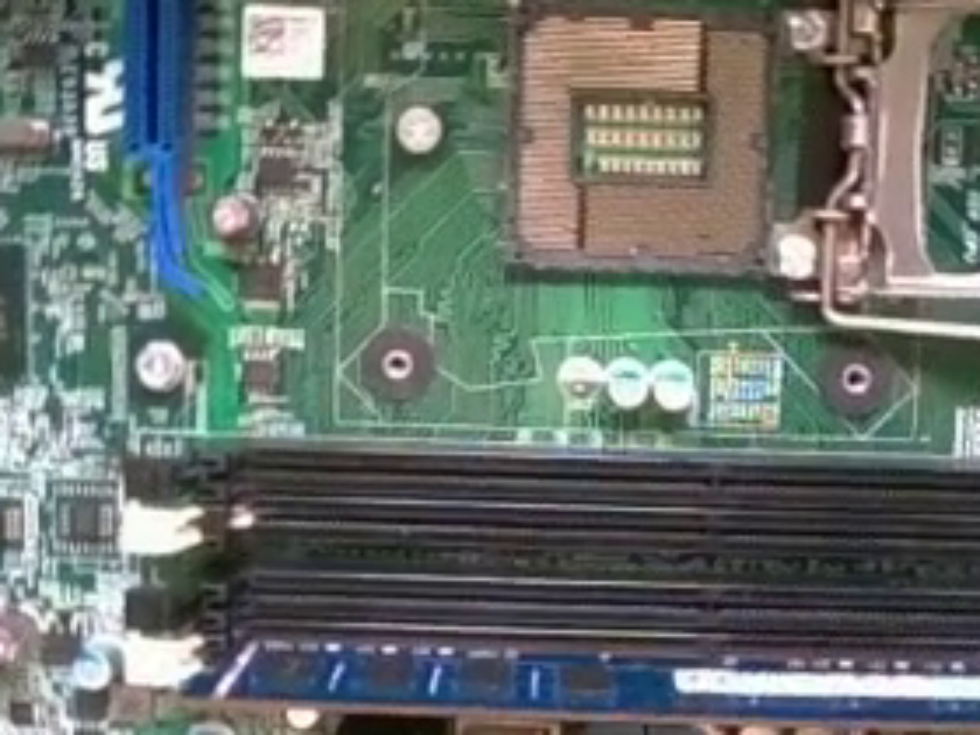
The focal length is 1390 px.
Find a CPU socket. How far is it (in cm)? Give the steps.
Location: (631, 134)
Endpoints: (637, 267), (645, 8)
Apparent size = sqrt((645 - 637)**2 + (267 - 8)**2) = 259 px
True size ~ 4.1 cm
Distance = focal length * true size / apparent size = 1390 * 4.1 / 259 = 22.0 cm
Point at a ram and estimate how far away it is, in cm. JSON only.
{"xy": [631, 687], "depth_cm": 21.2}
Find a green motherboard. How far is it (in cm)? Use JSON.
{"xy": [400, 299], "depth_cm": 22.6}
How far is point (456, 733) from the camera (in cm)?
22.6
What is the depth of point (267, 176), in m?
0.223
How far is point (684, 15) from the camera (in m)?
0.220
